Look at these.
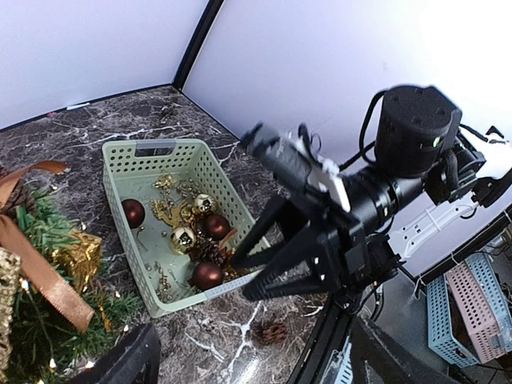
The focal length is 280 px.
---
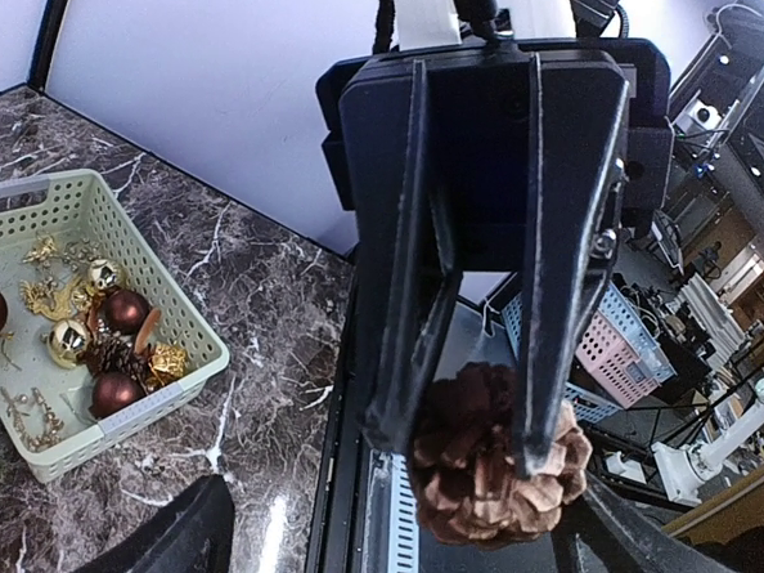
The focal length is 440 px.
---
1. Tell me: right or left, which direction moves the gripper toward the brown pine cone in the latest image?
right
